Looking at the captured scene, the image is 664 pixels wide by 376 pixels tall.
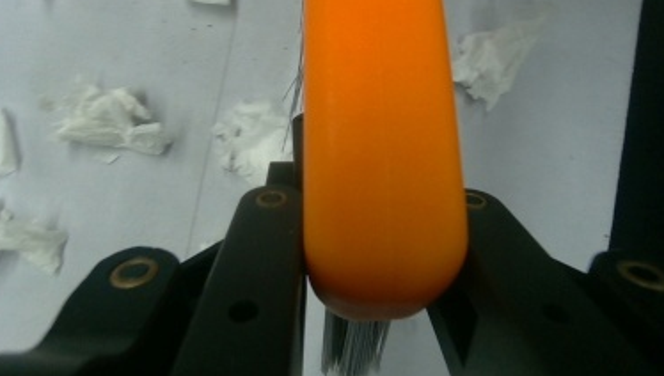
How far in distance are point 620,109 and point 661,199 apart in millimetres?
49

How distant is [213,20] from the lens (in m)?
0.185

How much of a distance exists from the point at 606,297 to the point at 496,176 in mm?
135

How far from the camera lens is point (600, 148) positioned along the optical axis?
194mm

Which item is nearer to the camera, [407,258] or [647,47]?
[407,258]

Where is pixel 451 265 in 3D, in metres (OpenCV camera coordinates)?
(0.020, 0.013, 0.066)

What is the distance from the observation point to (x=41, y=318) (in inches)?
6.96

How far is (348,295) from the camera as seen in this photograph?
6.9 centimetres

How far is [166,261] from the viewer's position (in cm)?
6.7

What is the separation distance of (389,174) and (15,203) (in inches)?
7.64

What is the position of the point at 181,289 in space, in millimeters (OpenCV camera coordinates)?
(-26, 18, 67)

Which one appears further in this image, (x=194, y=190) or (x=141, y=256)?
(x=194, y=190)

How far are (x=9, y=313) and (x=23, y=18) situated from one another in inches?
5.54

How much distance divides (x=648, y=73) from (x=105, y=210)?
0.910 ft

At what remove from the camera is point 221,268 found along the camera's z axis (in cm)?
6.5

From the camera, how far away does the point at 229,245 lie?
7.1cm

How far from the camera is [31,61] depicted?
0.180 metres

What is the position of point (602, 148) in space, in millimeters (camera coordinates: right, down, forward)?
(135, -20, 194)

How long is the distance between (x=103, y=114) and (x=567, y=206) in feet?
0.729

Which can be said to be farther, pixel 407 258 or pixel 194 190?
pixel 194 190

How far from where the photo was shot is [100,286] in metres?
0.061
